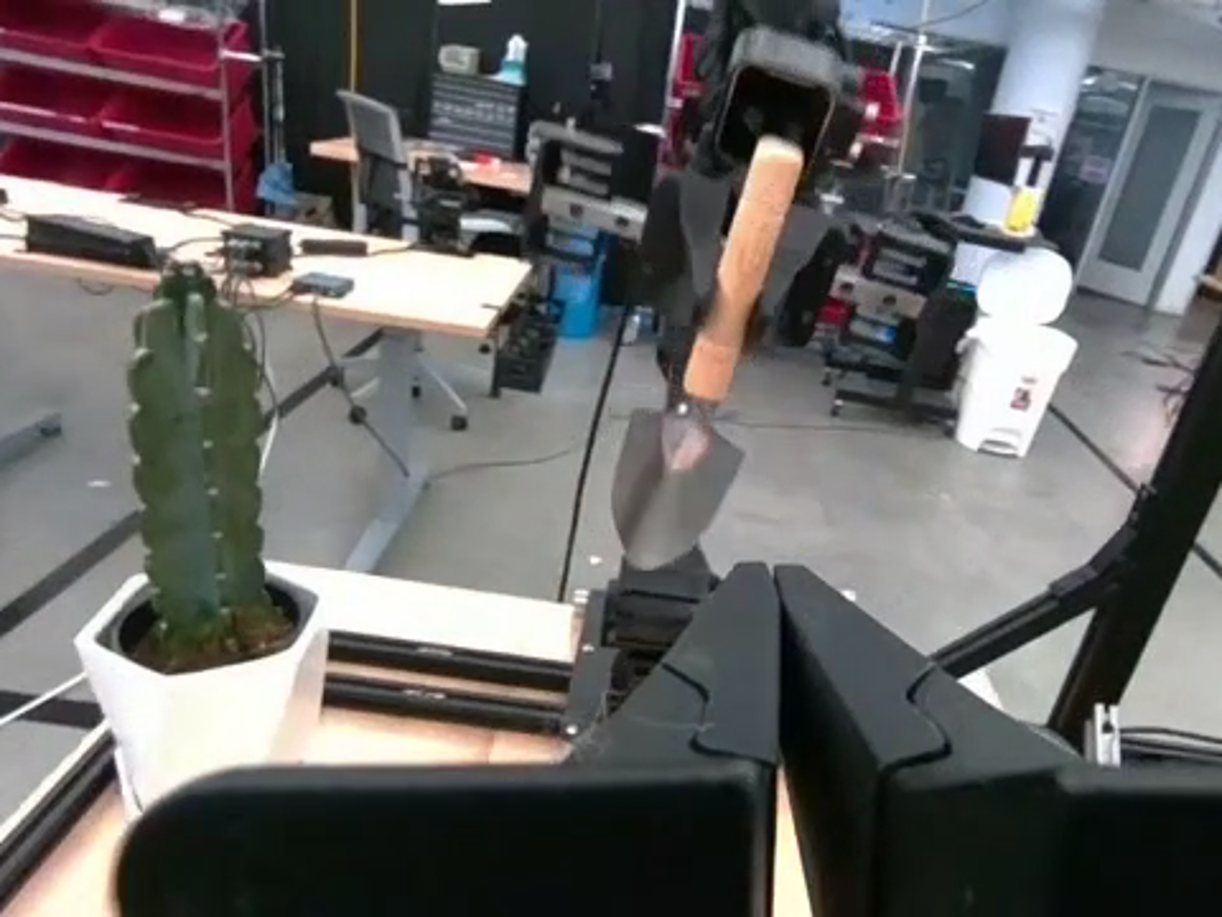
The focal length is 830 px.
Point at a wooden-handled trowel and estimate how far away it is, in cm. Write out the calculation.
Location: (678, 457)
Endpoints: (643, 566), (785, 140)
Size in the image = sqrt((785 - 643)^2 + (566 - 140)^2) = 449 px
Real size: about 17.5 cm
Depth = focal length * real size / size in the image = 830 * 17.5 / 449 = 32.3 cm
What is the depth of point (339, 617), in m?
0.755
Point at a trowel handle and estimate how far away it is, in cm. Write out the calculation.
Location: (780, 161)
Endpoints: (699, 398), (785, 140)
Size in the image = sqrt((785 - 699)^2 + (398 - 140)^2) = 272 px
Real size: about 9.5 cm
Depth = focal length * real size / size in the image = 830 * 9.5 / 272 = 29.0 cm
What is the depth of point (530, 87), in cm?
444.2
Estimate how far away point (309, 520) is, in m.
2.363
